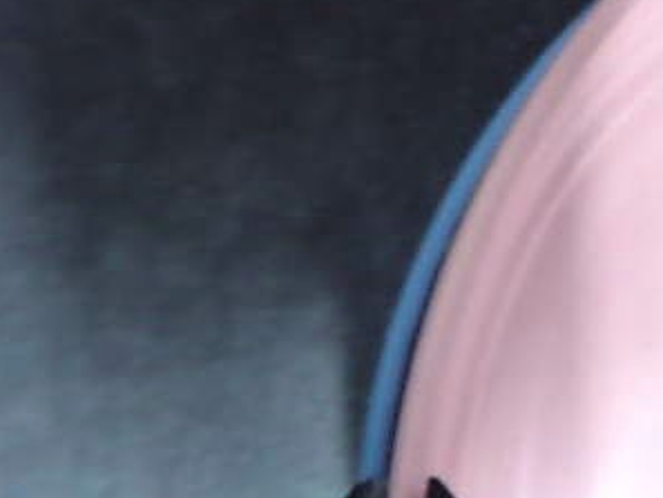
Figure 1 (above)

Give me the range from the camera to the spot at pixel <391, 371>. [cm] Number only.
15.1
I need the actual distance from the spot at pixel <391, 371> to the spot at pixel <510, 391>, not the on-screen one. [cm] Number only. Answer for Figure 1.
1.9
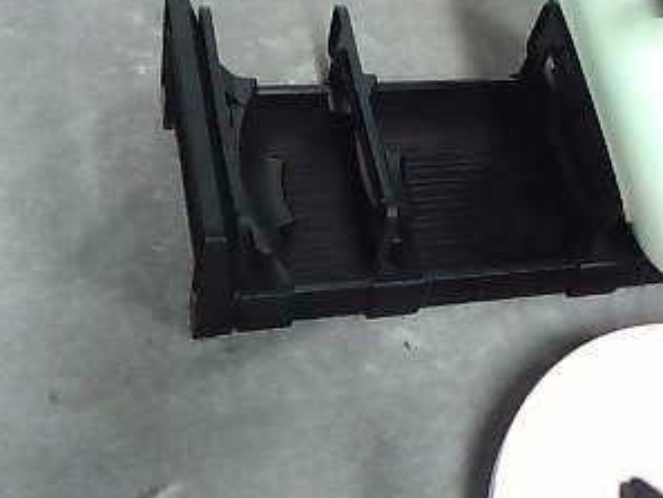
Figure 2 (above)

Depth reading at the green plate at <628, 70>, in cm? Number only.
32.4
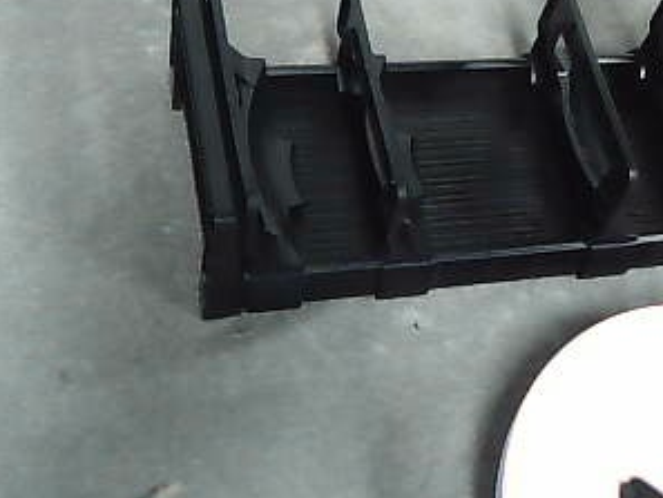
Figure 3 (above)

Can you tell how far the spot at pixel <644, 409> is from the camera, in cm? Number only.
42.9
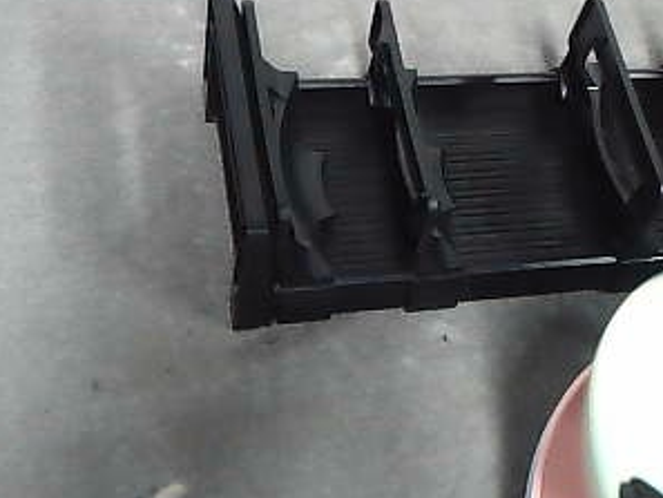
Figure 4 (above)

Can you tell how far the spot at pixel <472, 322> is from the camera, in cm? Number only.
44.2
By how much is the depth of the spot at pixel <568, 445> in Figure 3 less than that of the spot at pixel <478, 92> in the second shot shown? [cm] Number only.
8.4
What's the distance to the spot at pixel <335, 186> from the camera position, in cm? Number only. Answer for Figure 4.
45.9
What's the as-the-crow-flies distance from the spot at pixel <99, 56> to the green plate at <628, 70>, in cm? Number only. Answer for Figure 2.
26.3
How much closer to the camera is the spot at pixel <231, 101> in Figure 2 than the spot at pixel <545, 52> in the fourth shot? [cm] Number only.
8.0
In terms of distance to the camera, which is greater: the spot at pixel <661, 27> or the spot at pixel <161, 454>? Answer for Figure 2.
spot at pixel <161, 454>
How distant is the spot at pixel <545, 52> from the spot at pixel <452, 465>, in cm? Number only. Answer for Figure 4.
23.3
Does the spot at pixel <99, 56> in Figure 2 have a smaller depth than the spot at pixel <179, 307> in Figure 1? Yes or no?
no
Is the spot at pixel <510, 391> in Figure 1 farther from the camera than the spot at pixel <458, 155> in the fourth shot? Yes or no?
no
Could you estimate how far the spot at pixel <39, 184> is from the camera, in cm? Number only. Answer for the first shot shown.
15.4
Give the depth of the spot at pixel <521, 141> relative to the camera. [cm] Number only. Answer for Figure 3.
48.3
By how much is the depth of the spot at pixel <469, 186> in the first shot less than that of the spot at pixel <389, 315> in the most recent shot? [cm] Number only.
29.2
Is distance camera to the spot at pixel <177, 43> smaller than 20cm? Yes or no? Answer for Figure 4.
no
